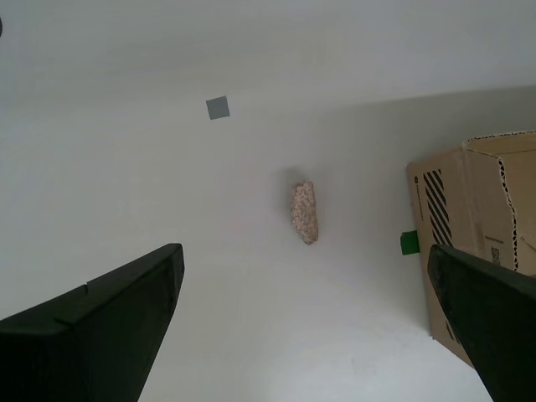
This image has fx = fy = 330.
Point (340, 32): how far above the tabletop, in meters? 0.000
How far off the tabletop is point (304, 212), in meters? 0.025
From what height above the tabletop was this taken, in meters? 0.364
